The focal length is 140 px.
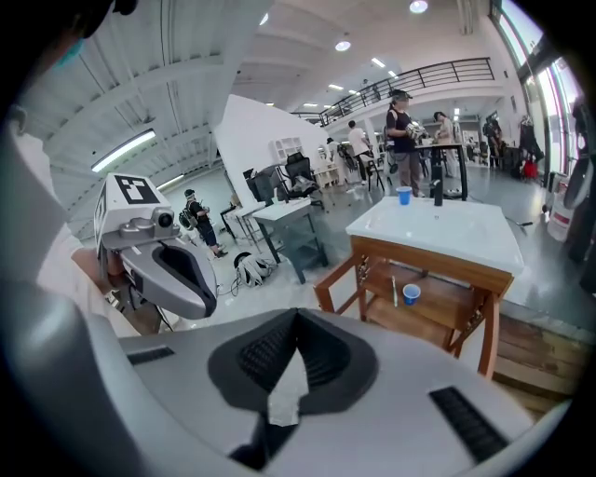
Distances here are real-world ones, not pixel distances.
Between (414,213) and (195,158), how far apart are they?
5.455 m

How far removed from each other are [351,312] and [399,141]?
210.4 centimetres

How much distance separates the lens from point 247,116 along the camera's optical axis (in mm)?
2678

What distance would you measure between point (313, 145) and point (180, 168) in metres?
4.446

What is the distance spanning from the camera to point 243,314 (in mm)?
1275

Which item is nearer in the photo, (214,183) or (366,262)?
(366,262)

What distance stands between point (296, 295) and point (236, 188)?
2.440 m

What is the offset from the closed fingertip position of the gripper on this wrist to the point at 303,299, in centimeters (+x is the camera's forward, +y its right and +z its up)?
(115.3, 3.9, -53.4)

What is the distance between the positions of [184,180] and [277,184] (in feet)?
12.372

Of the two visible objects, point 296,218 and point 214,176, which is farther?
point 214,176

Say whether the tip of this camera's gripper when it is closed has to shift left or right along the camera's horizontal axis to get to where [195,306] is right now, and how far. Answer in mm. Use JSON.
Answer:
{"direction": "left", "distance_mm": 81}

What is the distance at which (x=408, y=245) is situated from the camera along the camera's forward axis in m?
0.376

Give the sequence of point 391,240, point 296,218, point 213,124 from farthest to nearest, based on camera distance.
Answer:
point 213,124 > point 296,218 > point 391,240

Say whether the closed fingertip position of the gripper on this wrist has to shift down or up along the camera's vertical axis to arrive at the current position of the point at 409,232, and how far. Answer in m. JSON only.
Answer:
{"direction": "up", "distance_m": 0.070}

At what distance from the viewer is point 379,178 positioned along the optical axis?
2.504 metres

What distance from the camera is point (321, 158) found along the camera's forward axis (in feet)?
15.150

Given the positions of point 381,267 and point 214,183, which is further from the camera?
point 214,183

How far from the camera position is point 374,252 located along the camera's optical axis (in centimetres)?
50.1

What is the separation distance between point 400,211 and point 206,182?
5548 mm

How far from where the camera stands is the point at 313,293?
4.220ft

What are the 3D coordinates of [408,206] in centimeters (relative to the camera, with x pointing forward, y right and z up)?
(56.0, 51.6, 14.9)

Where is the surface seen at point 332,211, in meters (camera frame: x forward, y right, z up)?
(2.406, 0.585, 0.454)

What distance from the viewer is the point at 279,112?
3.418 m

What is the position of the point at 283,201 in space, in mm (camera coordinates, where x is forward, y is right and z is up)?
(1635, -194, 430)

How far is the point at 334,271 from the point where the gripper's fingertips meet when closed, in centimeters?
43.8

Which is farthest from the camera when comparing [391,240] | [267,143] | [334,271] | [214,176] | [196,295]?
[214,176]

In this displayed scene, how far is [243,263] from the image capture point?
1.516 meters
